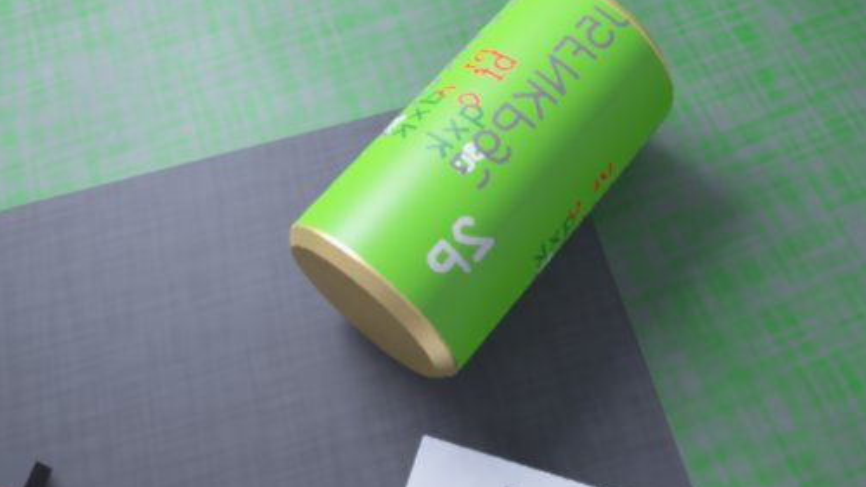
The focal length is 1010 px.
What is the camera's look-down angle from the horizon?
65°

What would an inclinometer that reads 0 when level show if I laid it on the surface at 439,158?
4°

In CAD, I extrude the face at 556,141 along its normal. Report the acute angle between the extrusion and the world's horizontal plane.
54°

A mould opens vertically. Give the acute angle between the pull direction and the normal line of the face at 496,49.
27°

